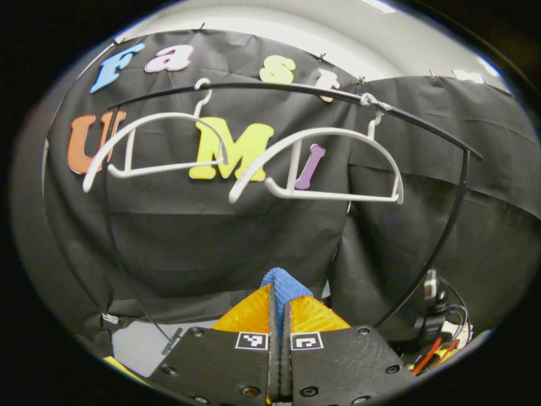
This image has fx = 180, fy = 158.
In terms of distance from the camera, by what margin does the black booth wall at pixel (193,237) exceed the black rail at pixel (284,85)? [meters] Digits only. 0.516
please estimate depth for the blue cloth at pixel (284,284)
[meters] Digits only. 0.124
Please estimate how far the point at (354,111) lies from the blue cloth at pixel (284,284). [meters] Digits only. 1.104
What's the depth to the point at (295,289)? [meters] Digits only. 0.118
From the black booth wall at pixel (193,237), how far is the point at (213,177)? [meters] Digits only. 0.303
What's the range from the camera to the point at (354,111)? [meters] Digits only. 0.851
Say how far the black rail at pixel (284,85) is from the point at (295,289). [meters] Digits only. 0.266
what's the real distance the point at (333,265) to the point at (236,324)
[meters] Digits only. 1.161
